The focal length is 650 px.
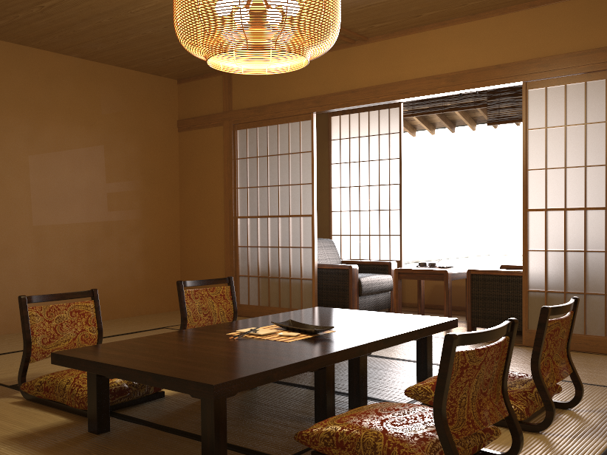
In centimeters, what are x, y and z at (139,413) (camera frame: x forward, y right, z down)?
(312, -79, 90)

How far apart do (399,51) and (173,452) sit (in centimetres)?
396

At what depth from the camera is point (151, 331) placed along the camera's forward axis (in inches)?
222

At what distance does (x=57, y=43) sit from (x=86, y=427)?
388 centimetres

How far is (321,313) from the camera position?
404cm

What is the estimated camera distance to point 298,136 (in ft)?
32.8

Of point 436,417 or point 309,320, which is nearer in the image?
point 436,417

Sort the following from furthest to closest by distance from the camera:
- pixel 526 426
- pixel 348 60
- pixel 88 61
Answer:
pixel 88 61 > pixel 348 60 > pixel 526 426

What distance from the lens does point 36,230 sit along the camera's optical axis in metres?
5.74

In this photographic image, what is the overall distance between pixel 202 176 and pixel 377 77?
2.24m

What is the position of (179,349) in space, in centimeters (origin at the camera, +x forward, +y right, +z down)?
(287, -55, 54)

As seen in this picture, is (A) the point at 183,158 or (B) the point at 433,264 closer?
(B) the point at 433,264

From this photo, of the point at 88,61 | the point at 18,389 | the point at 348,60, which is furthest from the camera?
the point at 88,61

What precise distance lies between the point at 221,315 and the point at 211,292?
0.18 m

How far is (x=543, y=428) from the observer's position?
2.79m

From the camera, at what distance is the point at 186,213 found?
703 centimetres

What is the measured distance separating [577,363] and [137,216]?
14.2 ft

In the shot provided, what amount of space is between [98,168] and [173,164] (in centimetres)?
97

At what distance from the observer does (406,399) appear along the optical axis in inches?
132

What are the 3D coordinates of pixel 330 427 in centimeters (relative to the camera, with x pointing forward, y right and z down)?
(243, 10, 75)

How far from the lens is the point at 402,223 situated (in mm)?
7359

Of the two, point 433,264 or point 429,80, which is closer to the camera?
point 429,80

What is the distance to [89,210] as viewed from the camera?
6.19 m
